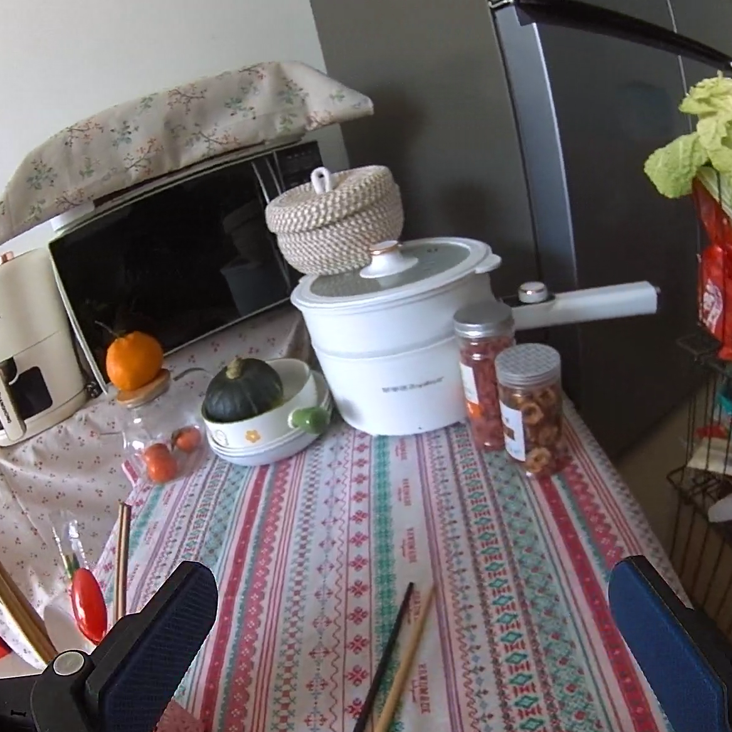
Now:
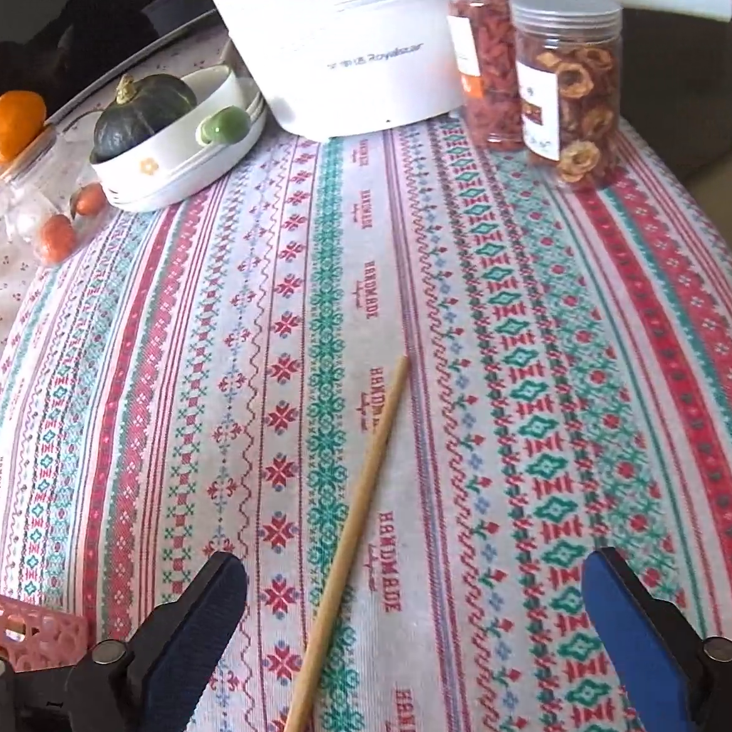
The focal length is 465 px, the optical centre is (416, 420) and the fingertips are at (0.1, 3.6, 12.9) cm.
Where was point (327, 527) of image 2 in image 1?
[387, 672]
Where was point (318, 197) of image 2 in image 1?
[374, 480]
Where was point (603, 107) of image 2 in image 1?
[550, 425]
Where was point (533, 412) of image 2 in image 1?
[504, 611]
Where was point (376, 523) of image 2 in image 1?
[416, 669]
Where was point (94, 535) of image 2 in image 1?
[215, 675]
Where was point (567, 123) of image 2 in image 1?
[529, 438]
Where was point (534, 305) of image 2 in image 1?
[507, 554]
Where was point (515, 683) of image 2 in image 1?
out of view
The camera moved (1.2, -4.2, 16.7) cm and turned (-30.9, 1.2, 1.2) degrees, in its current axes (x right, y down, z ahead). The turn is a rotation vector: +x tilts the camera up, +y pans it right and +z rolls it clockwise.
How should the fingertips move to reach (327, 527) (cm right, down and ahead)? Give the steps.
Match in image 1: (387, 672)
Lens distortion: too large to triangulate
Depth by eye ~ 19.1 cm
Right of the camera ~ -3.8 cm
Down from the camera ~ 4.5 cm
Offset = (right, down, depth) - fingertips = (-3.8, 4.5, 19.1) - (0.1, 3.6, 12.9) = (-3.9, 0.9, 6.2) cm
Between the fingers? no
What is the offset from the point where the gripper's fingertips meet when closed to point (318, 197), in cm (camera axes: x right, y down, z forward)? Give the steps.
Match in image 1: (374, 480)
Lens distortion: too large to triangulate
Depth by eye ~ 29.4 cm
Right of the camera ~ -6.9 cm
Down from the camera ~ -15.7 cm
Offset = (right, down, depth) - fingertips = (-6.9, -15.7, 29.4) - (0.1, 3.6, 12.9) = (-7.0, -19.3, 16.5) cm
Between the fingers? no
